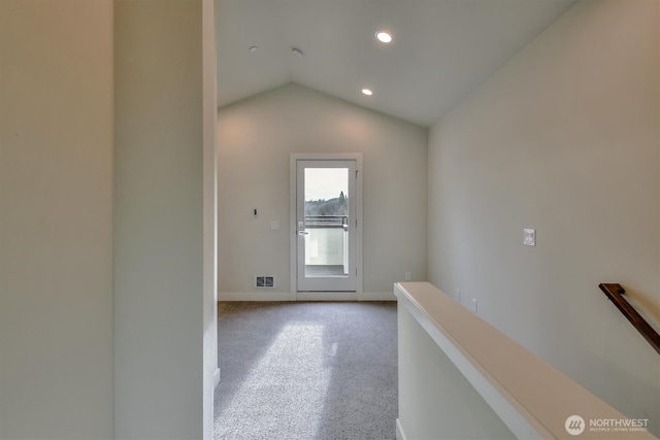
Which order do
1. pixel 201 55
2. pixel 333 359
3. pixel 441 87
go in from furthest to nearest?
pixel 441 87 > pixel 333 359 > pixel 201 55

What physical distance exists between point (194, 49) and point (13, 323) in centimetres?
101

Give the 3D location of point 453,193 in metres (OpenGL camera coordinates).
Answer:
(1.42, 0.31, -3.19)

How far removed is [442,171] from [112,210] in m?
3.35

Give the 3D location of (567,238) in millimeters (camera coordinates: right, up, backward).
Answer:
(1374, -107, -1604)

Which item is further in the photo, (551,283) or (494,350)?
(551,283)

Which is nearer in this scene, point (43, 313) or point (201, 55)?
point (43, 313)

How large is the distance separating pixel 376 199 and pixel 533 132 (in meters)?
2.21

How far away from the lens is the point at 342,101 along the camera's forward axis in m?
3.94

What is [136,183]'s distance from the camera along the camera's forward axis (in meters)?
1.03

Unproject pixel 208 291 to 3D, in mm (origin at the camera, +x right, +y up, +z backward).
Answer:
(-484, -284, -1108)

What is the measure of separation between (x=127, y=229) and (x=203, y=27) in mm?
810

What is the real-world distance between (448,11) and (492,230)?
1.70 meters

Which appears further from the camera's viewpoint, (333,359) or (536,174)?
(333,359)

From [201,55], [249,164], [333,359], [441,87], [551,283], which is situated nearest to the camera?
[201,55]

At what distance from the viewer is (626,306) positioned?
4.02 feet

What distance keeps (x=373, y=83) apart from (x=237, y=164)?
211 cm

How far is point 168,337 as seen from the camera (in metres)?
1.05

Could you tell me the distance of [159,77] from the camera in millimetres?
1033

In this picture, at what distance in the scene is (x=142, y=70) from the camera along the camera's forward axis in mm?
1029

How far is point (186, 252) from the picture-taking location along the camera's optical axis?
1.04 meters

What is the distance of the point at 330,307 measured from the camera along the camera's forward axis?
3.69 m

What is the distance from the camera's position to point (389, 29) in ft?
7.25
